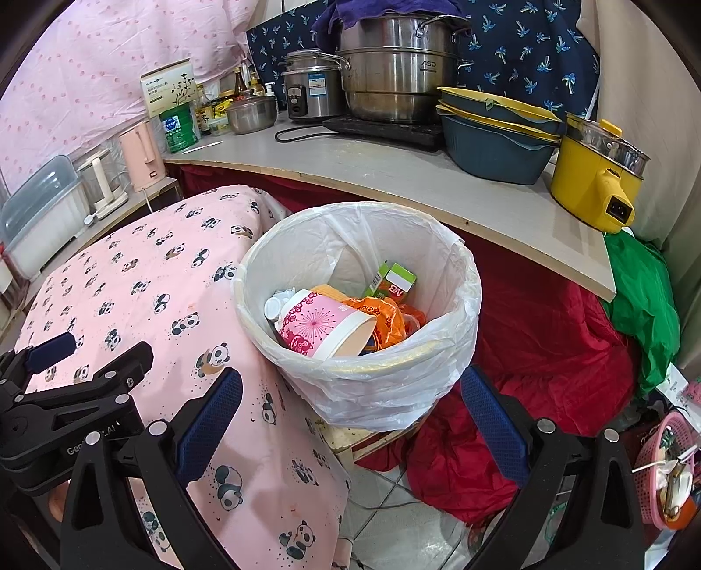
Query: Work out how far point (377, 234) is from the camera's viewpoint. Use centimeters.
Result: 37.7 cm
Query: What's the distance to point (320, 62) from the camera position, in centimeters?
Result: 57.5 cm
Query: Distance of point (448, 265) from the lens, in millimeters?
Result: 305 mm
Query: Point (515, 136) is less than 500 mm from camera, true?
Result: yes
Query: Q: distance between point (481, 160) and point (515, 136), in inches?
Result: 3.0 in
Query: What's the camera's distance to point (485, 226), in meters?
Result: 0.287 m
